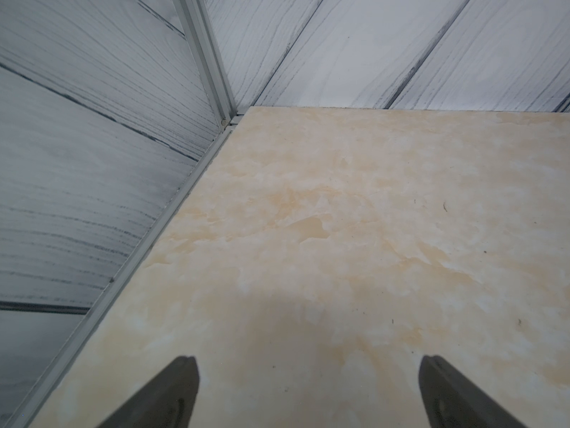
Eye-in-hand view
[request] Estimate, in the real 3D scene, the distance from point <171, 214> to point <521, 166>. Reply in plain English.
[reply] The real-world distance between point <171, 214> and point <521, 166> is approximately 37.8 cm.
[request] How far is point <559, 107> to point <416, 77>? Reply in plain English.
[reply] Measured point to point, point <559, 107> and point <416, 77> are 18.8 cm apart.
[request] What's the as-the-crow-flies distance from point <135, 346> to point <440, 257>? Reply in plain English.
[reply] The real-world distance between point <135, 346> and point <440, 257> is approximately 24.7 cm.
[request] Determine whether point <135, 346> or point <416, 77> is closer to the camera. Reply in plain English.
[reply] Between point <135, 346> and point <416, 77>, the lens is nearest to point <135, 346>.
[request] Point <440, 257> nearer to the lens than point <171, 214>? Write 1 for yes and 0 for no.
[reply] 1
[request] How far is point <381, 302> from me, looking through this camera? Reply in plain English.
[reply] The estimated depth of point <381, 302> from the camera is 17.4 cm.
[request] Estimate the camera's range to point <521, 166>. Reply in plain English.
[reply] Seen from the camera, point <521, 166> lies at a depth of 23.9 cm.
